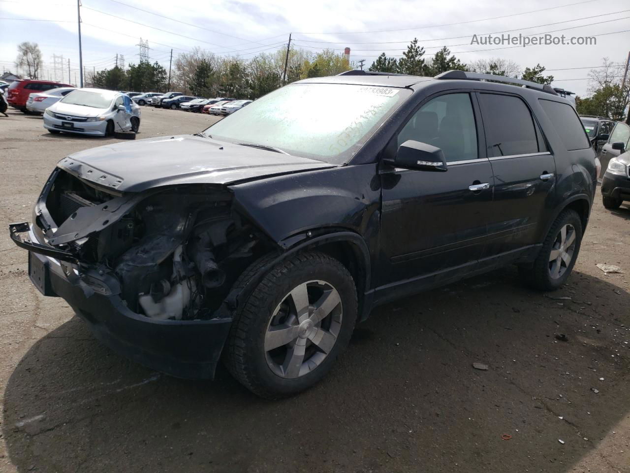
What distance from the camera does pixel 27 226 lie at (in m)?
3.06

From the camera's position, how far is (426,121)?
342cm

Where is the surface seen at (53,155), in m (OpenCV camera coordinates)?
(-5.56, -1.71, 10.48)

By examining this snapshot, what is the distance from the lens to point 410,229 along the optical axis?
10.5ft

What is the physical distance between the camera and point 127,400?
2697 mm

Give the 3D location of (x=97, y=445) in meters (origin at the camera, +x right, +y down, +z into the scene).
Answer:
(-1.04, 1.00, 2.35)

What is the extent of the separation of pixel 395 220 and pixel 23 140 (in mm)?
12978

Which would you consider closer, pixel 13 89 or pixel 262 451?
pixel 262 451

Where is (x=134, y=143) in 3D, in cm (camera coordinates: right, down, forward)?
(-126, -65, 345)

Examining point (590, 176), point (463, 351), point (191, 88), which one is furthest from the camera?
point (191, 88)

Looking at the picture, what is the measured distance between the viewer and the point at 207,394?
283 centimetres

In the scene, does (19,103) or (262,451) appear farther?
(19,103)

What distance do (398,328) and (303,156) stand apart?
163cm

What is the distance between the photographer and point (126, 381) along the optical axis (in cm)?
286

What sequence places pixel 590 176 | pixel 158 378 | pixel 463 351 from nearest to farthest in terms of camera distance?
pixel 158 378 → pixel 463 351 → pixel 590 176

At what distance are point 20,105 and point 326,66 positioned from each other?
197 ft

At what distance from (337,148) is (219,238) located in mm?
985

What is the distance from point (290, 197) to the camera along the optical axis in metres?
2.57

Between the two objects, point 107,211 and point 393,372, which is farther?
point 393,372

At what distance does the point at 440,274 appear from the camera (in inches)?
142

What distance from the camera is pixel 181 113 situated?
143 feet

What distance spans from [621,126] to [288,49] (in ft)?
227

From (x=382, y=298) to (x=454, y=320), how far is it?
3.94ft
